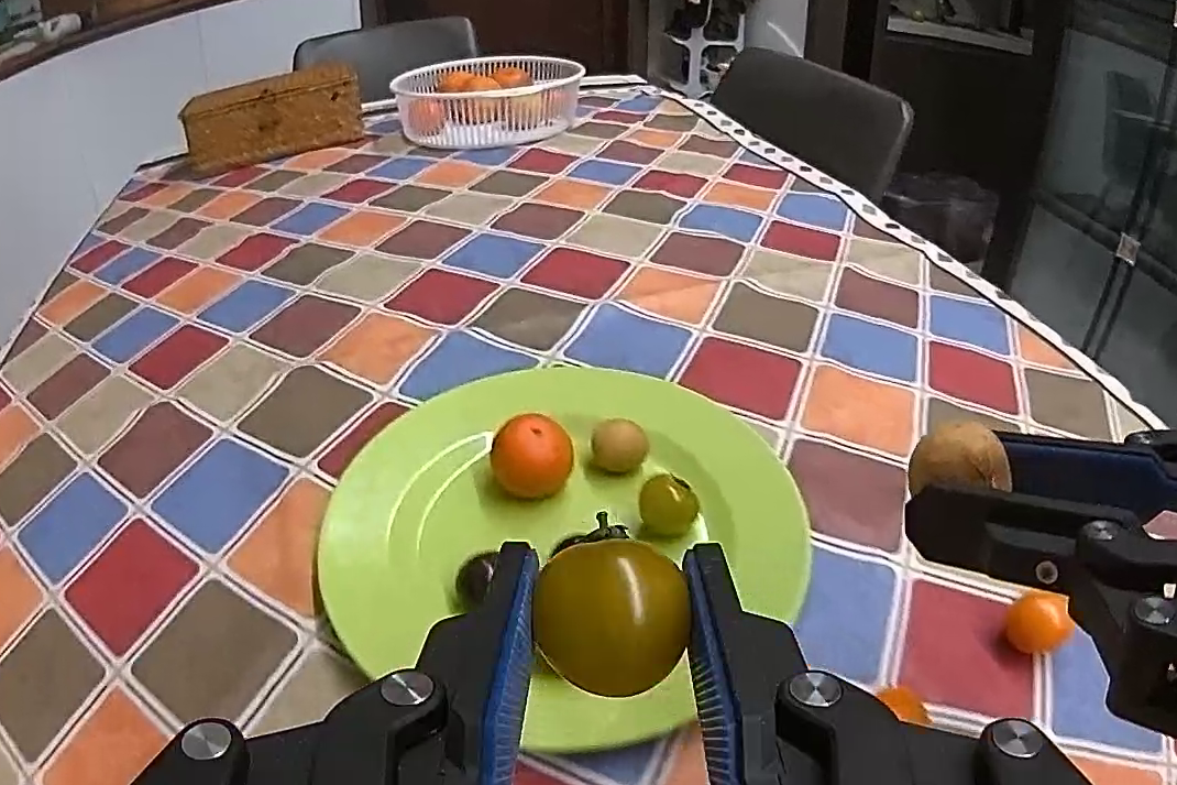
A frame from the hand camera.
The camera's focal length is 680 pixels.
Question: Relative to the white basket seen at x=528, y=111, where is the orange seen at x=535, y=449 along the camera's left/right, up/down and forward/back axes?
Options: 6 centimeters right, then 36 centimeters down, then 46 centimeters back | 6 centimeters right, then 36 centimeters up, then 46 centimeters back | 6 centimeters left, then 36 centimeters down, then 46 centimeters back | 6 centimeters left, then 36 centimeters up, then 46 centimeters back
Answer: 6 centimeters right, then 36 centimeters down, then 46 centimeters back

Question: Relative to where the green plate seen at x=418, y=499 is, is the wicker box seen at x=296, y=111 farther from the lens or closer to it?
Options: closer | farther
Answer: farther

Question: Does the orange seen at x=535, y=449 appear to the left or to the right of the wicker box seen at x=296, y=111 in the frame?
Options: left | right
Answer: right

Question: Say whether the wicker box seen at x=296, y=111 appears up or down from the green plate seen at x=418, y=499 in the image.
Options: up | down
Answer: up

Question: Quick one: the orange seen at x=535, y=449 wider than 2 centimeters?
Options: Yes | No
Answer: Yes

